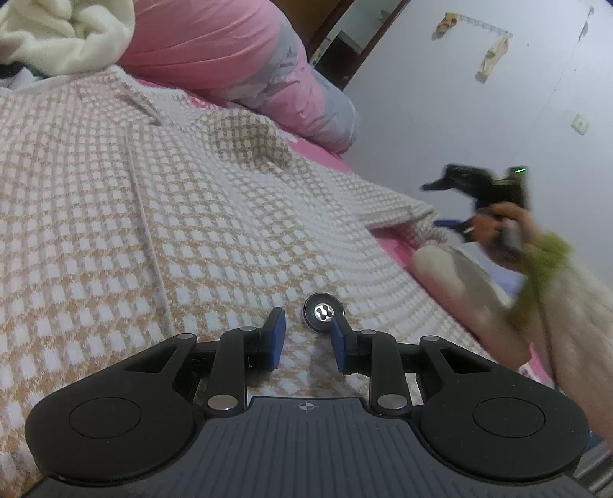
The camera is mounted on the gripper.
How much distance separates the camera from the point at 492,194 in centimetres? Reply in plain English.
The point at 492,194 is at a depth of 34 cm.
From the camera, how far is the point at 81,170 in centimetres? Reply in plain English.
The image puts the point at 81,170 at a depth of 15 cm.
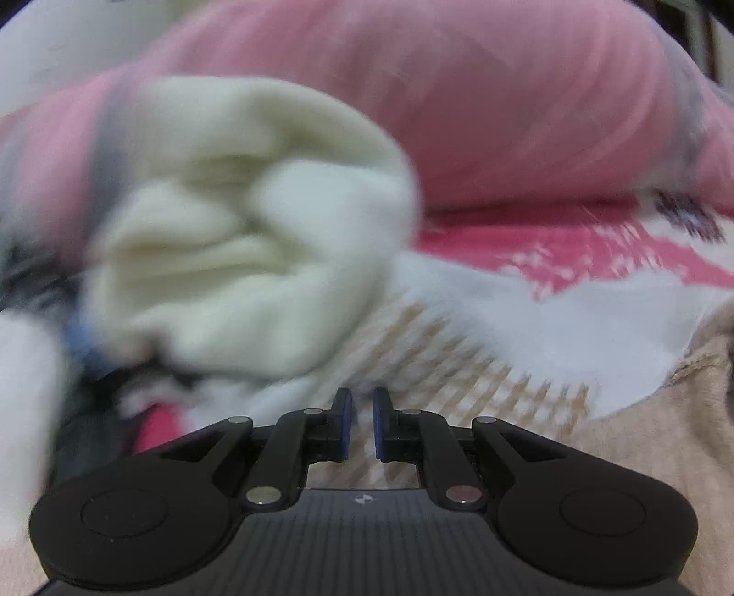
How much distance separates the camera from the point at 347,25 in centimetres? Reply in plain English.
The point at 347,25 is at a depth of 18 cm.
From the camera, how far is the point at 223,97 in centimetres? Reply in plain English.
The image puts the point at 223,97 at a depth of 15 cm.
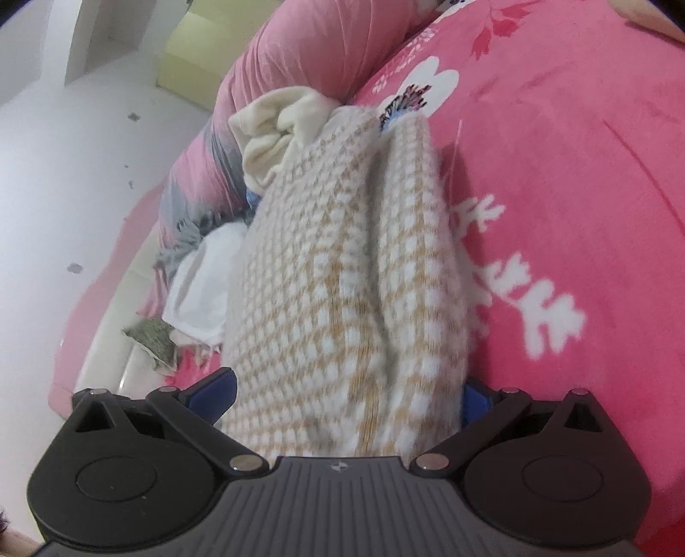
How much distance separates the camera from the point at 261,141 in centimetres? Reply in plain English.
The point at 261,141 is at a depth of 56 cm.
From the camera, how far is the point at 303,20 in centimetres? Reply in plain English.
The image puts the point at 303,20 at a depth of 45 cm.
